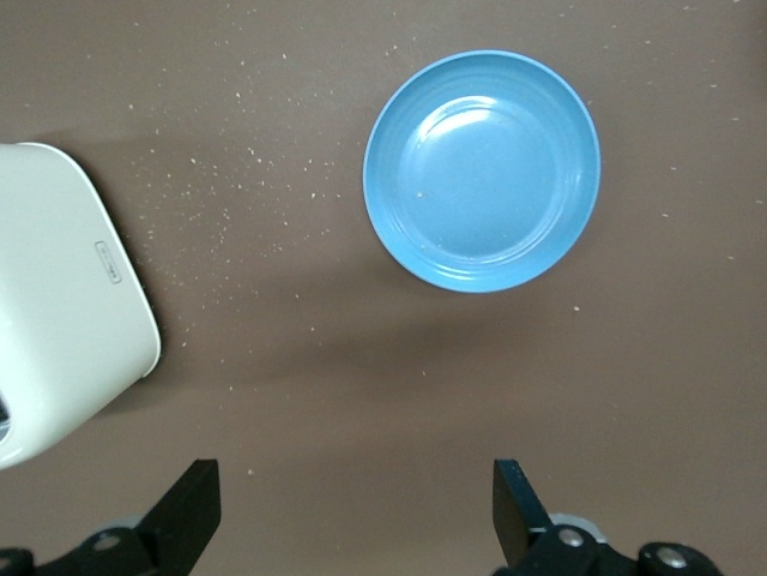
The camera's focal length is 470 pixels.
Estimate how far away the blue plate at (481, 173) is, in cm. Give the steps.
Physical span ≈ 19.8 cm
Edge pixels: (481, 51), (481, 291)
Span in the image = 291 - 51 = 240 px
Depth = focal length · physical span / span in the image = 470 · 19.8 / 240 = 38.8 cm
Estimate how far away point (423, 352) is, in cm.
46.2
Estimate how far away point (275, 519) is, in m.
0.522
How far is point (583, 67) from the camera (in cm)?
38.8
